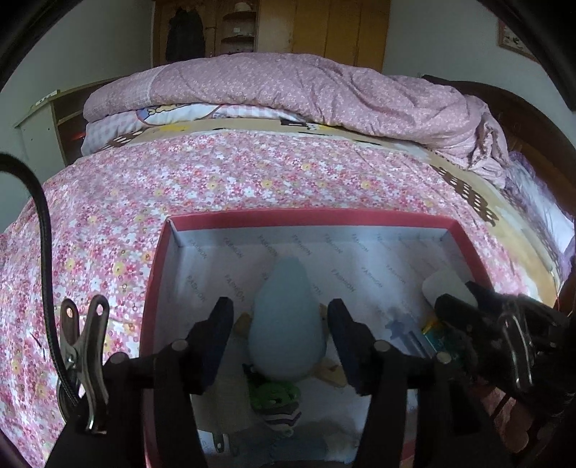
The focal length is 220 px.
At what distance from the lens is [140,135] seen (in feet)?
1.479

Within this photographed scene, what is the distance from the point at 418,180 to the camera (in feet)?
1.115

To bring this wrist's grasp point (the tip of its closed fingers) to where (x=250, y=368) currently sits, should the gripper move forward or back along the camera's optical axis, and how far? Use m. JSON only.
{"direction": "back", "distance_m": 0.024}

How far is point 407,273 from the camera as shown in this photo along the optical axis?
0.172m

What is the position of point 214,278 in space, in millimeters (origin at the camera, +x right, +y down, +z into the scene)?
(-46, 23, 150)

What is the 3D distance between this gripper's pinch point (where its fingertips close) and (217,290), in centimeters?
4.4

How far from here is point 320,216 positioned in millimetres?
168

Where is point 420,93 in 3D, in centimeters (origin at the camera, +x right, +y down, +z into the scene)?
(44.1, -47.5, 45.9)

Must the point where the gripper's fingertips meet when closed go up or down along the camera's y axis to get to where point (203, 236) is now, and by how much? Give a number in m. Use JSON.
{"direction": "up", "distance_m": 0.042}

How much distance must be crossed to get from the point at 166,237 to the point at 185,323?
0.060 m

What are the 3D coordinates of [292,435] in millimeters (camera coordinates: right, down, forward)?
(7, 109, 92)

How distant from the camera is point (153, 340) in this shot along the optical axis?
3.98 inches

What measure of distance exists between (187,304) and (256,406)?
7.9 cm

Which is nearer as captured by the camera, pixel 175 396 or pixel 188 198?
pixel 175 396

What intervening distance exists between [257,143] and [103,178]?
0.865 ft

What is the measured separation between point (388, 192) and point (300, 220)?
167mm

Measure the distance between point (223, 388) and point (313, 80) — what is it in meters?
0.729

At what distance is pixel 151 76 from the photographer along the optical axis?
43.7 cm

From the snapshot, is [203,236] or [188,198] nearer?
[203,236]

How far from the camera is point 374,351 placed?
71mm

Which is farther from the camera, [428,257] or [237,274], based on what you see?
[428,257]

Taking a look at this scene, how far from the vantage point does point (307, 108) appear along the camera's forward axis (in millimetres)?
534

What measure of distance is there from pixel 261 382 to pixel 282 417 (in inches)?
0.90

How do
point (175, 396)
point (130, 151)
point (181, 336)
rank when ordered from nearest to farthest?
point (175, 396), point (181, 336), point (130, 151)

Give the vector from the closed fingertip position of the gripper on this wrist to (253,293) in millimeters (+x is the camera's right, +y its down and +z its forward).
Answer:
(-17, -3, 15)

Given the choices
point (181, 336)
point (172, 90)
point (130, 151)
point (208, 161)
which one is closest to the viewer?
point (181, 336)

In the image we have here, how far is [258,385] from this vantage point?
10.0 cm
